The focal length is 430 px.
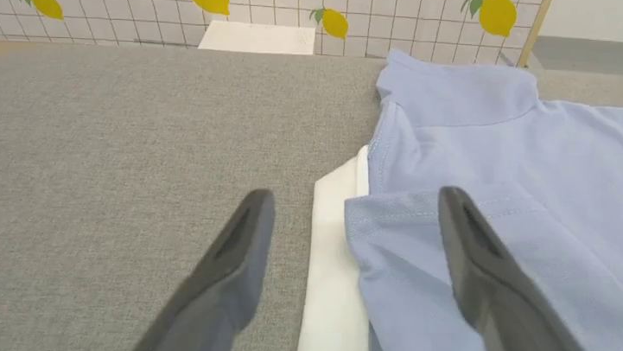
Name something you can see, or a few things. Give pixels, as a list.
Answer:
- collar band (327,309)

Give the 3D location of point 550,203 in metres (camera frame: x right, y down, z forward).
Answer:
(0.154, 0.018, 0.259)

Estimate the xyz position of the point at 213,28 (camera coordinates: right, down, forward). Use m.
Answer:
(-0.201, -0.305, 0.881)

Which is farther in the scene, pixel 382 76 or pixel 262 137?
pixel 382 76

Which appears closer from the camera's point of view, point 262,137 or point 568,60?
point 262,137

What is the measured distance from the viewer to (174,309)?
2.94 inches

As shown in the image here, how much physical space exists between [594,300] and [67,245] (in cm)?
28.8

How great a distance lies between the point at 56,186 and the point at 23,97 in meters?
0.123

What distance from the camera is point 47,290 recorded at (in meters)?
0.223

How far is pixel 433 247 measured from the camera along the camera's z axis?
0.745 ft

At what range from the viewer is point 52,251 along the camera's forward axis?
238 mm

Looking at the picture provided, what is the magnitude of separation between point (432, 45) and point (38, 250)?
0.852m

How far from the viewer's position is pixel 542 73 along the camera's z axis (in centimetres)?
39.7

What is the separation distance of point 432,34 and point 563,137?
64.5 cm

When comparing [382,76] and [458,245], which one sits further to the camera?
[382,76]

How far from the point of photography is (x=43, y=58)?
39.9 centimetres

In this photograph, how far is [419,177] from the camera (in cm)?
26.5

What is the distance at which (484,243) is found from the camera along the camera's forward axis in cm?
8.9
